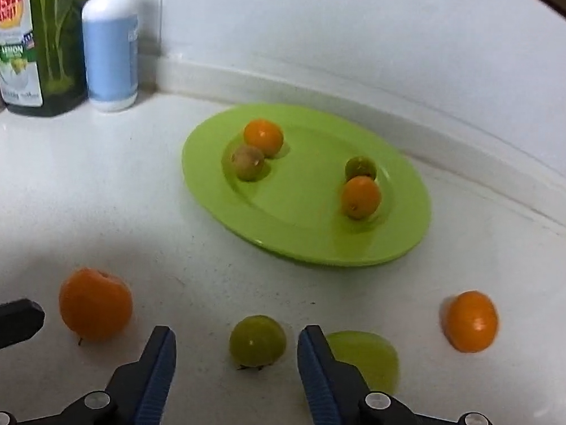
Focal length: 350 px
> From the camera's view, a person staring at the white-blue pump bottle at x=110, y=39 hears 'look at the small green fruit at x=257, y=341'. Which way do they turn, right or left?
right
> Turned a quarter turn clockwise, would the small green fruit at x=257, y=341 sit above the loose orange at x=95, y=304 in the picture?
no
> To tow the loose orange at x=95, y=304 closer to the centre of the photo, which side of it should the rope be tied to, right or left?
right
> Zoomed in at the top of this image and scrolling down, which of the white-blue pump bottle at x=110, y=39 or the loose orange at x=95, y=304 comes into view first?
the white-blue pump bottle
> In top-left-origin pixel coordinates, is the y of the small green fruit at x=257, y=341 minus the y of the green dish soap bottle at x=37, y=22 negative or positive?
positive
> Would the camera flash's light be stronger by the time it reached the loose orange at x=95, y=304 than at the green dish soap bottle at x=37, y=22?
yes
